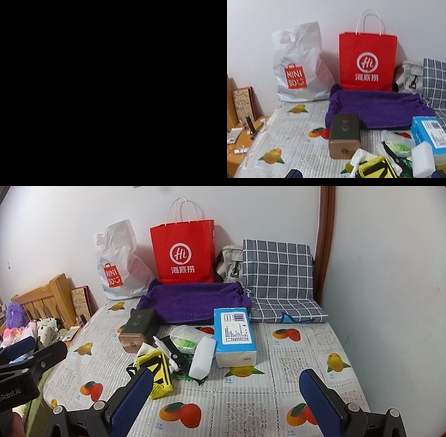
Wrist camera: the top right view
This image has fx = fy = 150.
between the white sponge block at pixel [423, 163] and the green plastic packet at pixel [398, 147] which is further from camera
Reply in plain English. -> The green plastic packet is the farther one.
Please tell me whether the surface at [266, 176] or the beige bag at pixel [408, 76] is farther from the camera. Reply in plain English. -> I think the beige bag at pixel [408, 76].
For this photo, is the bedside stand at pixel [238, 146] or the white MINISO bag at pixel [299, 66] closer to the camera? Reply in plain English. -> The white MINISO bag is closer to the camera.
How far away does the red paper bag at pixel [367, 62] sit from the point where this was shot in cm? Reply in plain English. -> About 61.2cm.
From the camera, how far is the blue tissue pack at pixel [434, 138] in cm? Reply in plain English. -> Close to 33.3cm.
